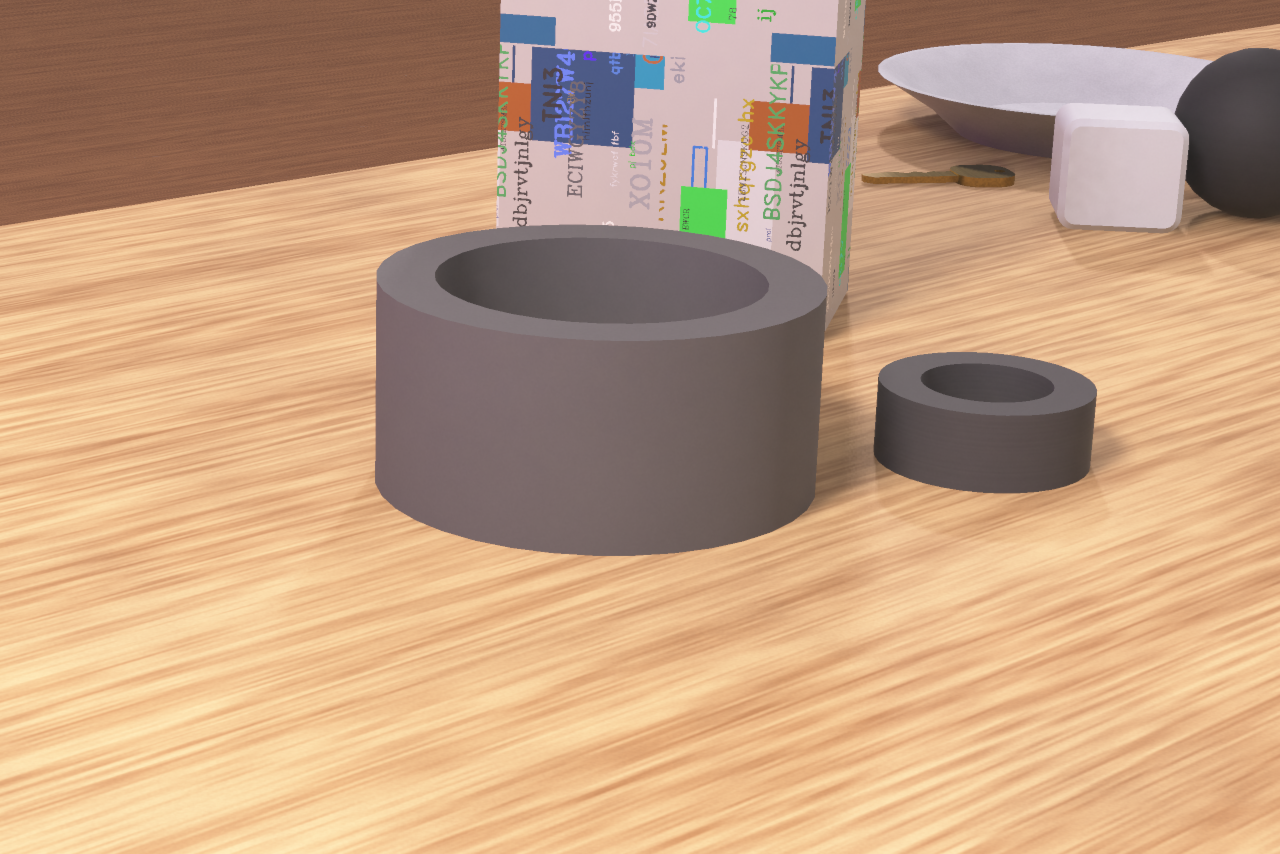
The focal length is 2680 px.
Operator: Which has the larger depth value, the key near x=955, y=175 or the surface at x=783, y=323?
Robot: the key near x=955, y=175
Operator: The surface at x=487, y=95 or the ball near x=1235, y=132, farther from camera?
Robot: the surface at x=487, y=95
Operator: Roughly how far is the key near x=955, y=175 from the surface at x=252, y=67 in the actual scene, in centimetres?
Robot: 353 centimetres
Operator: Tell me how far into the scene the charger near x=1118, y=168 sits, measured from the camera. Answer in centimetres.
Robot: 87 centimetres
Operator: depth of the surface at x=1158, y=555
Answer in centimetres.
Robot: 59 centimetres
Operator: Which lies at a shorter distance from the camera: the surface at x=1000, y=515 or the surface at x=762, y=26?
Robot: the surface at x=1000, y=515
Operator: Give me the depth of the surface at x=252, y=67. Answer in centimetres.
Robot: 435 centimetres
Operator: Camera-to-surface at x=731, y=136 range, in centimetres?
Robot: 72 centimetres
